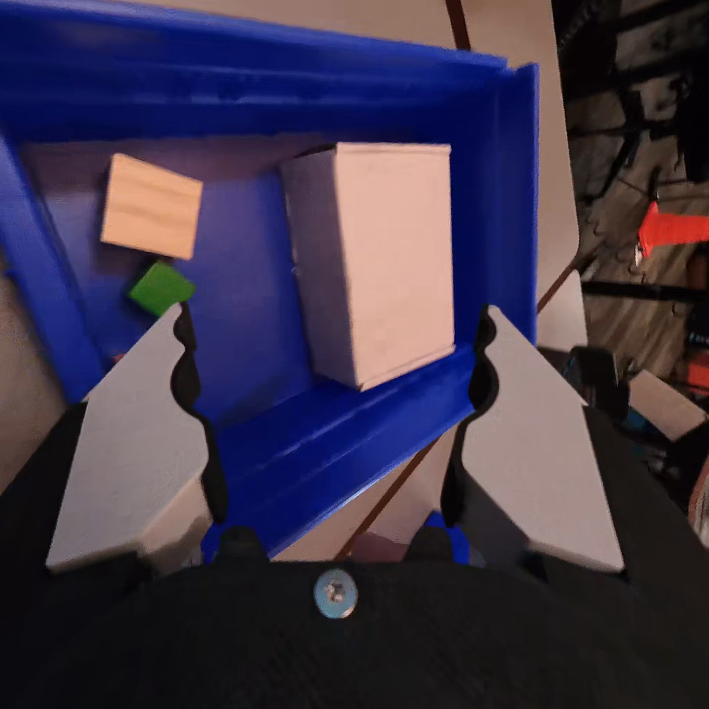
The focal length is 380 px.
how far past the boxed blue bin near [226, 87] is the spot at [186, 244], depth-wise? 1.0 inches
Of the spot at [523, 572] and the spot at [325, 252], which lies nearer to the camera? The spot at [523, 572]
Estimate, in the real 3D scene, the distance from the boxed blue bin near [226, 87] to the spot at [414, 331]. 7.4 inches
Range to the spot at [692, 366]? 173.2 inches
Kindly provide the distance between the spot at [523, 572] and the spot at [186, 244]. 7.2 inches
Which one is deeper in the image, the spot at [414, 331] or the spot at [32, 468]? The spot at [414, 331]
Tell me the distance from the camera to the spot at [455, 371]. 12.0 inches
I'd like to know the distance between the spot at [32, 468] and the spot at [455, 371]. 10.9 inches
